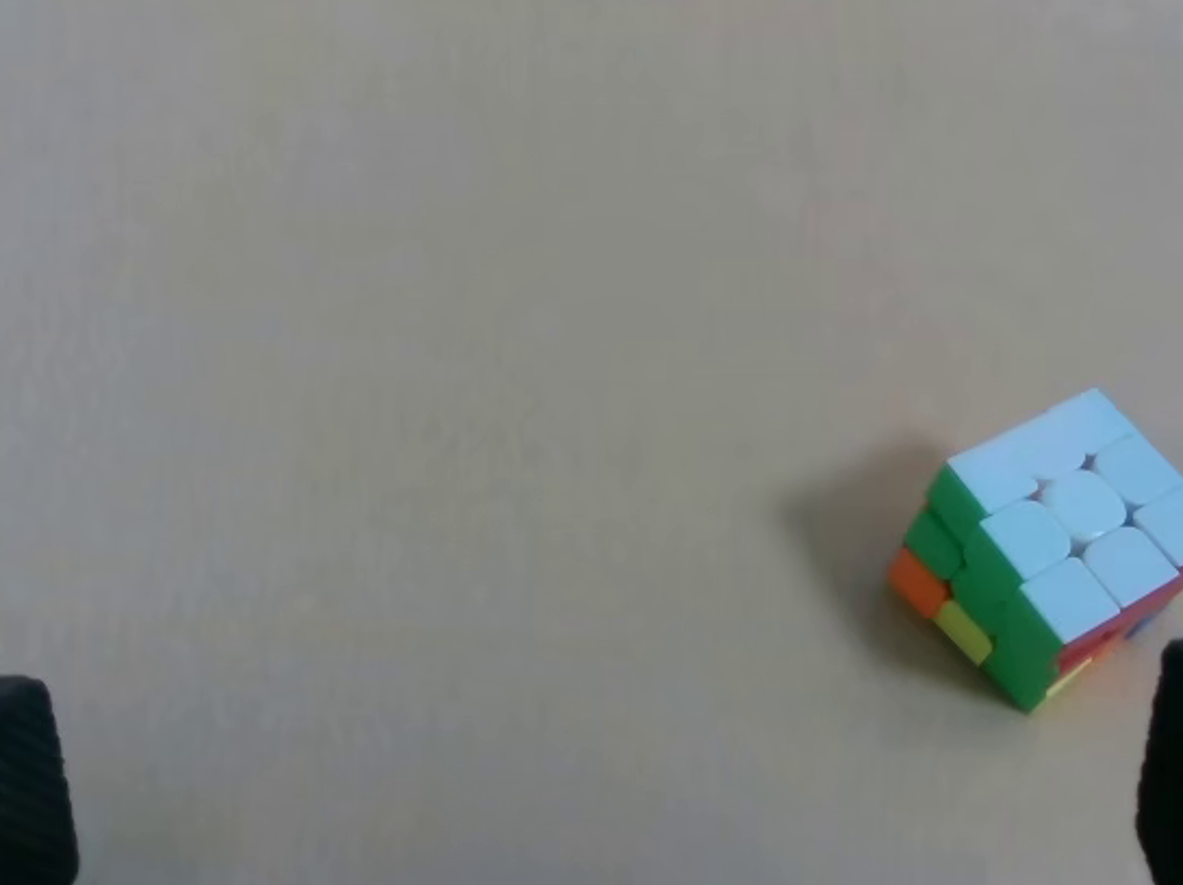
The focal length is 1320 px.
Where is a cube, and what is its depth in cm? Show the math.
Position in the image: (1060, 532)
Edge pixels: (947, 637), (1152, 446)
Span in pixels = sqrt((1152 - 947)**2 + (637 - 446)**2) = 280 px
Real span ~ 7.5 cm
Distance from the camera = focal length * real span / span in pixels = 1320 * 7.5 / 280 = 35.4 cm
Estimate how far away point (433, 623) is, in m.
0.388
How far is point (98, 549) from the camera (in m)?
0.399
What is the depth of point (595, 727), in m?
0.371
